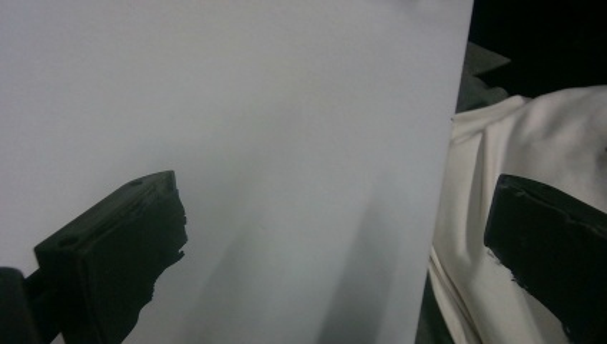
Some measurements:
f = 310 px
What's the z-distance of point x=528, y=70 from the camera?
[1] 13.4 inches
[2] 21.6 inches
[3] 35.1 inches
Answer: 1
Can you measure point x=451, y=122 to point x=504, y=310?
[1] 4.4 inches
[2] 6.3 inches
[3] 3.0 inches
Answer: 1
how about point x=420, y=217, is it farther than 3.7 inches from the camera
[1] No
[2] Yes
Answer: 2
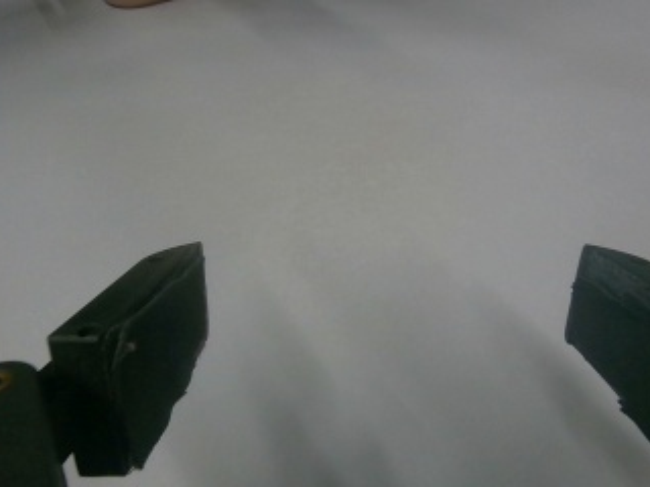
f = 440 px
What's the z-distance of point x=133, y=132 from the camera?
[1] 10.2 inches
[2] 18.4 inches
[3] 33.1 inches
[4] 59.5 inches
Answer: 1
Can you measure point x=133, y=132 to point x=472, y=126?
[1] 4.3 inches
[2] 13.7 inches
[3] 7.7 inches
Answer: 3
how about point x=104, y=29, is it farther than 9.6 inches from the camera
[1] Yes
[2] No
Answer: 1
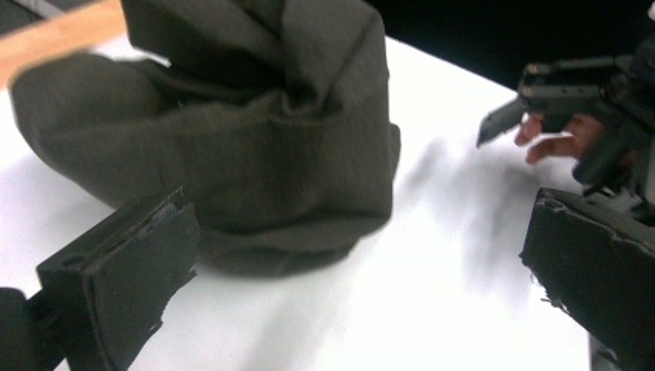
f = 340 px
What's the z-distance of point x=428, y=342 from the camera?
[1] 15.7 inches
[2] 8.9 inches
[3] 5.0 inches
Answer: 2
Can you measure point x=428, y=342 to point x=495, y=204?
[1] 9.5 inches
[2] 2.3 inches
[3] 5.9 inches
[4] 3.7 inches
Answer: 3
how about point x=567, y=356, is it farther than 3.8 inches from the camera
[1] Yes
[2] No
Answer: 1
